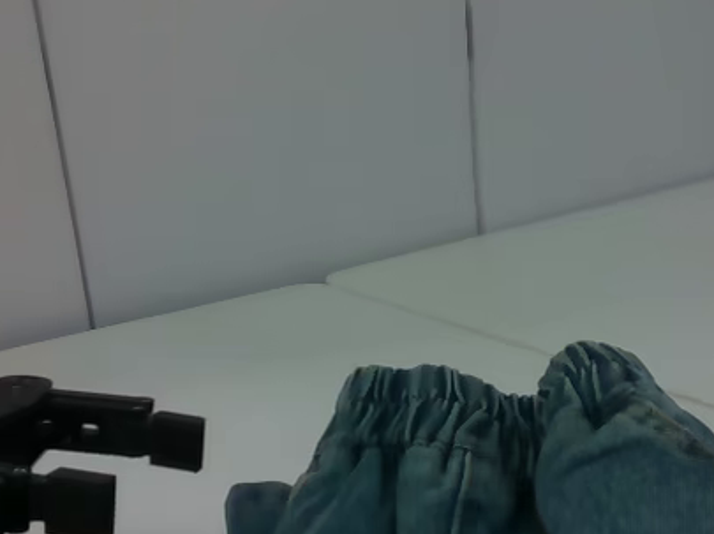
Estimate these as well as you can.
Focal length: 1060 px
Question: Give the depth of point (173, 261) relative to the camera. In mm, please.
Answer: About 885 mm from the camera.

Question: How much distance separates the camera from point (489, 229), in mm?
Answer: It's 1035 mm away.

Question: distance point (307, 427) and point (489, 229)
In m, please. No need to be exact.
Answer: Around 0.48 m.

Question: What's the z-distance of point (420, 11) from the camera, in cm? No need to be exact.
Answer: 95 cm, roughly.

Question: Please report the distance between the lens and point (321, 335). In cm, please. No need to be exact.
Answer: It's roughly 77 cm from the lens.

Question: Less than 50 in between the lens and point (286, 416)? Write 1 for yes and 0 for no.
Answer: 1

